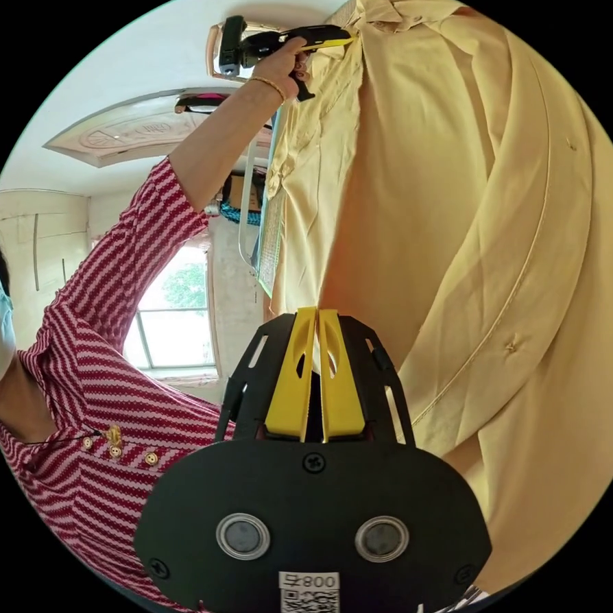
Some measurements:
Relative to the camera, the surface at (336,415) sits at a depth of 6 cm.
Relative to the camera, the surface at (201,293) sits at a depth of 317 cm.
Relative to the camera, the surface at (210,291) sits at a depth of 304 cm.
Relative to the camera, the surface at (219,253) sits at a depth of 285 cm.
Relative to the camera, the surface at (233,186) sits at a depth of 198 cm.
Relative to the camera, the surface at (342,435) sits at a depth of 6 cm.
